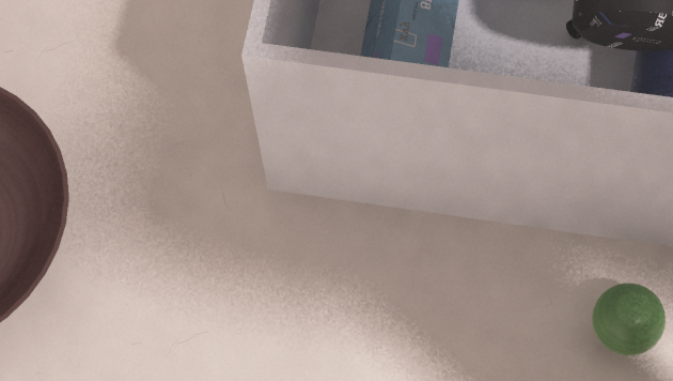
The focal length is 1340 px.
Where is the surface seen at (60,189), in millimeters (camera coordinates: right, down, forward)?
(-168, 0, 820)

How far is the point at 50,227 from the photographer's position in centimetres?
82.3

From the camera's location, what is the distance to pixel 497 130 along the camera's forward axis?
73.1cm

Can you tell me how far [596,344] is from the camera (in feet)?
2.652

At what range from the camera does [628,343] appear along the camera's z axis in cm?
77.5

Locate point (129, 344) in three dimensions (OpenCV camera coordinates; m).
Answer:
(-0.126, 0.093, 0.819)

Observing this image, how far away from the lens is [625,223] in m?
0.812

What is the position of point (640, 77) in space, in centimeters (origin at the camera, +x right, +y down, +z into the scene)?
(18.6, -6.9, 81.5)

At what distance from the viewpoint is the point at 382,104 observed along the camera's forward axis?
726 mm

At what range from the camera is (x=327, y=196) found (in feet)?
2.796

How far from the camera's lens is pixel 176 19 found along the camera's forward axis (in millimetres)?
913

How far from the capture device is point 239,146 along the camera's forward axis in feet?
2.861
